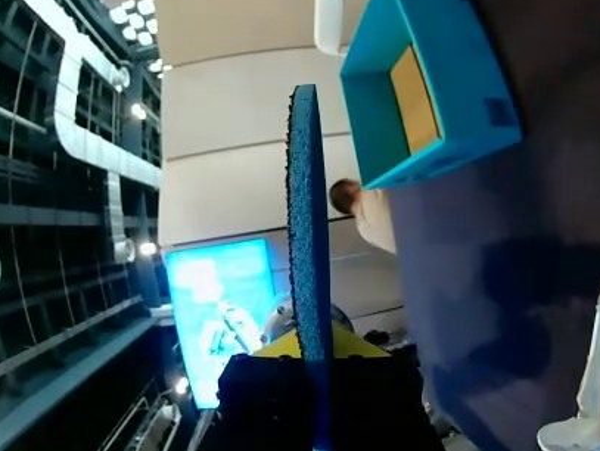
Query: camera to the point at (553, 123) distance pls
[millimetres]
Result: Looks like 271 millimetres.
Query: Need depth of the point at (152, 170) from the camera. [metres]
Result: Maybe 5.939 metres.
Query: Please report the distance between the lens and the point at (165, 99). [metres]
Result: It's about 2.113 metres away.
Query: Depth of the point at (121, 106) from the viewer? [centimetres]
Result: 525.1 centimetres from the camera.
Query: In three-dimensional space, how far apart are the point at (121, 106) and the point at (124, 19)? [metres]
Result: Around 1.816 metres.
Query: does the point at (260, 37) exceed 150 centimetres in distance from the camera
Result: Yes
